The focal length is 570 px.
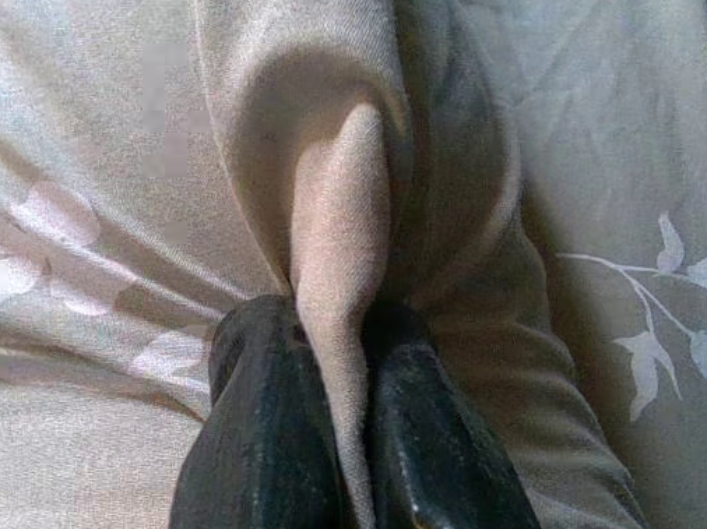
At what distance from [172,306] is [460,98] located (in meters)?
0.065

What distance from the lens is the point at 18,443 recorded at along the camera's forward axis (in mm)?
98

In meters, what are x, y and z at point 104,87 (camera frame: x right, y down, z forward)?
(-0.041, -0.029, 0.091)

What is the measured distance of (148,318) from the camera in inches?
3.97

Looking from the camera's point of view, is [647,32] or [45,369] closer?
[45,369]

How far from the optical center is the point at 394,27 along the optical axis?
7.5cm

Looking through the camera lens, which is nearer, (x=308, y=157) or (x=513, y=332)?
(x=308, y=157)

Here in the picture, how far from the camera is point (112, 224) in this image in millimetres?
97

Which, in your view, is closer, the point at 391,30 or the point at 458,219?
the point at 391,30

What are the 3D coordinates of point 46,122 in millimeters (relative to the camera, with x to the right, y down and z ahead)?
(-52, -24, 93)

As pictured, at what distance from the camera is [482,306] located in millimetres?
121

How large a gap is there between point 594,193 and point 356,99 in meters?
0.156

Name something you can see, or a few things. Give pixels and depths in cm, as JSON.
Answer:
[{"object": "pillow", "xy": [350, 164], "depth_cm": 7.1}]

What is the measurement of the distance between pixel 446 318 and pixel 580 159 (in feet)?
0.401

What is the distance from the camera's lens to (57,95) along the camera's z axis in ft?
0.302

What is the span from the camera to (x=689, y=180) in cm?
20.6

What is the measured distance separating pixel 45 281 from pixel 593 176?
0.595 ft

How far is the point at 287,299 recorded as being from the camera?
0.259 ft
